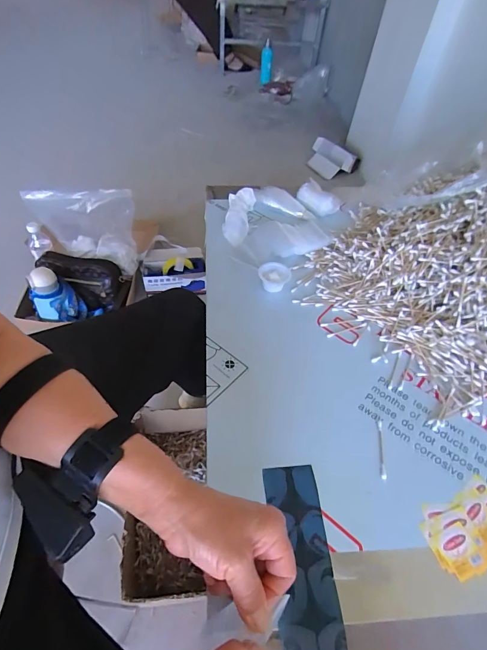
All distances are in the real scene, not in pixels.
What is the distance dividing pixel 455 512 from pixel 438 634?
0.522 metres

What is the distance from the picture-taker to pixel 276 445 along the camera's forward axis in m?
0.423

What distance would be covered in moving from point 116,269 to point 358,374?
0.838 metres

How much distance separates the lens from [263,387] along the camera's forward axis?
47.8 centimetres

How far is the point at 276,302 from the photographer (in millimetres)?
584

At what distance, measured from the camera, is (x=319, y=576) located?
1.103ft

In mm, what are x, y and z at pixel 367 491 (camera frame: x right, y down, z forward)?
(142, 191, 392)

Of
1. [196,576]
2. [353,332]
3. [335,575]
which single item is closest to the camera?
[335,575]

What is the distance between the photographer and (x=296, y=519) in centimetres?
36.9

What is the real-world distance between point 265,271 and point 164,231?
2.988 feet

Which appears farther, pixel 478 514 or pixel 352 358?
pixel 352 358

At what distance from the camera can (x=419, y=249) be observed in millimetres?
553

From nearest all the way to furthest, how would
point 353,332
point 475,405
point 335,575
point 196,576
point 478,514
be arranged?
1. point 335,575
2. point 478,514
3. point 475,405
4. point 353,332
5. point 196,576

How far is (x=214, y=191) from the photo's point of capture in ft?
2.644

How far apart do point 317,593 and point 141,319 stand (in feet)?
1.476

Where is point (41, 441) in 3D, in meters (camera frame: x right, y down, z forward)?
(-0.156, 0.090, 0.264)

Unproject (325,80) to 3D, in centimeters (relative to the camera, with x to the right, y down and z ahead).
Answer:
(51.0, -152.5, 225.0)

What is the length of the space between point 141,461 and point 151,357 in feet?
1.249

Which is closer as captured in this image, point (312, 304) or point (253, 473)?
point (253, 473)

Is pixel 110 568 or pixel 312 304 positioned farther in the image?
pixel 110 568

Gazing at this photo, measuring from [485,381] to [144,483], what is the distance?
463 mm

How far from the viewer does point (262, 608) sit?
243 millimetres

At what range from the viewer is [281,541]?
0.261 meters
